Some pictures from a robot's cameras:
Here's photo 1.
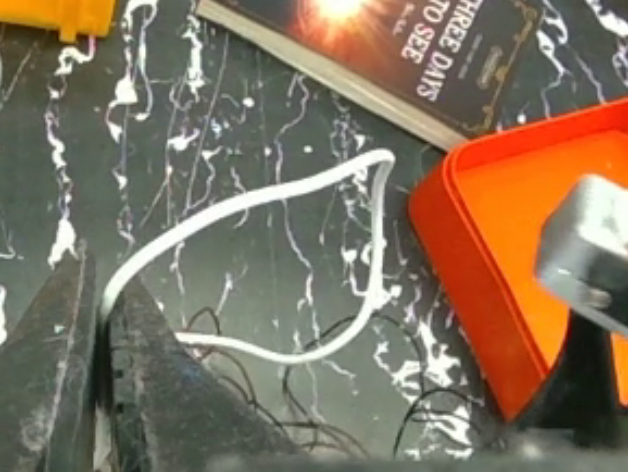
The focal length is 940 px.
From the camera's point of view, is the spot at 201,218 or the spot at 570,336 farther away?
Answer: spot at 201,218
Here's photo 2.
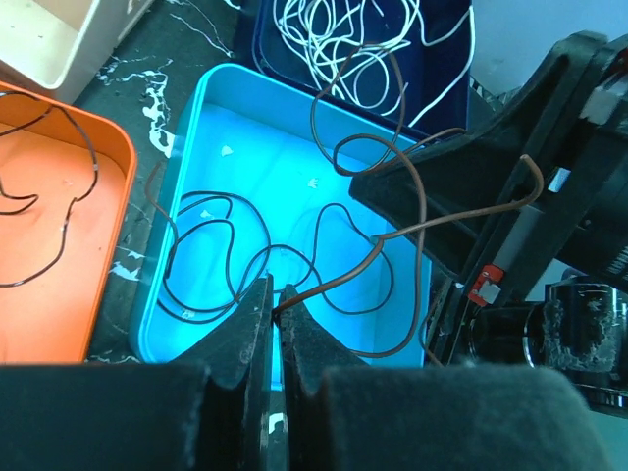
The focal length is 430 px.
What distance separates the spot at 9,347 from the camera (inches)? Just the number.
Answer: 8.5
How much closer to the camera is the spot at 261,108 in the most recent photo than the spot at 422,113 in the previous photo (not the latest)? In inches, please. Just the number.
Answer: 13.0
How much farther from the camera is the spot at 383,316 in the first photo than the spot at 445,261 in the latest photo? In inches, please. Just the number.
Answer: 15.3
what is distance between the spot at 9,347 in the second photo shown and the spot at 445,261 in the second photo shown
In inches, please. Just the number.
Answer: 9.1
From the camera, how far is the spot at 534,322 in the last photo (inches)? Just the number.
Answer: 13.3
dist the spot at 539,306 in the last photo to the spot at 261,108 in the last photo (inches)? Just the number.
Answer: 10.2
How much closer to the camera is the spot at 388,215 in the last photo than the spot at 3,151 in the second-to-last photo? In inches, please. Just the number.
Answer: 12.8
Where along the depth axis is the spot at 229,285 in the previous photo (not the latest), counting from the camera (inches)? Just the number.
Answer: 22.1
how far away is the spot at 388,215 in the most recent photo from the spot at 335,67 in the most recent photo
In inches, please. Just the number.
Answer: 7.2
